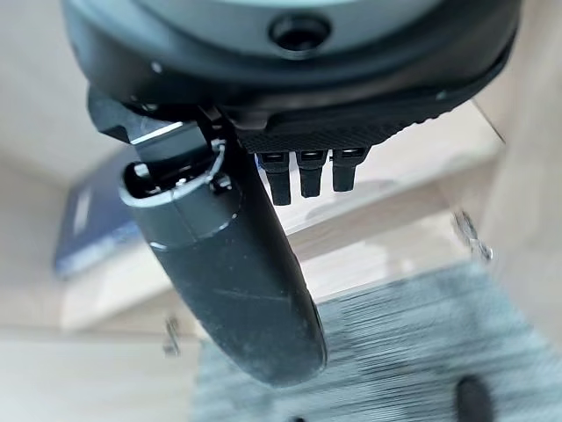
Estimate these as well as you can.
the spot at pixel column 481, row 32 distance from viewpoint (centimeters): 4
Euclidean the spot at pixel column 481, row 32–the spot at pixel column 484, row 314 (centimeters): 66
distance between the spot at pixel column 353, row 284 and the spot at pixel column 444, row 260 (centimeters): 20
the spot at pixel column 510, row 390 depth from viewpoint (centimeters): 48
